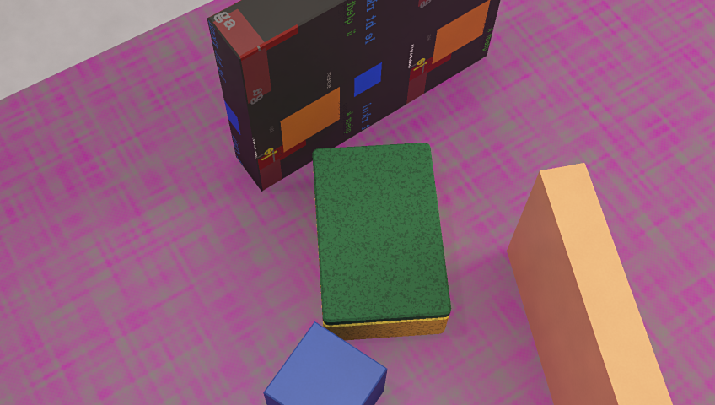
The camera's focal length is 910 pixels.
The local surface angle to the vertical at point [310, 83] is 0°.
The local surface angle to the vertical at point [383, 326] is 1°.
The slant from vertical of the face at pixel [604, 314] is 90°.
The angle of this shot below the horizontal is 64°.
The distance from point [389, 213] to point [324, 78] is 72 mm.
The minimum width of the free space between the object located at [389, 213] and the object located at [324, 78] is 9 mm.
